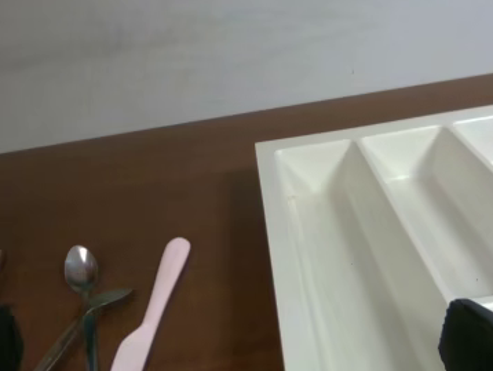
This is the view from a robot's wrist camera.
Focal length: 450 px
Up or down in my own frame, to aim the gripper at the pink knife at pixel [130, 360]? down
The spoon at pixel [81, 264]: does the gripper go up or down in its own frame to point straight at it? down
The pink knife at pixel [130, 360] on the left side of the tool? yes
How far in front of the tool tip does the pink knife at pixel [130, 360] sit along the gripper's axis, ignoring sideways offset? roughly 14.2 cm
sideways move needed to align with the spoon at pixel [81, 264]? left by 12.6 cm
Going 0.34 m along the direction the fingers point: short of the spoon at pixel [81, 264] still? no
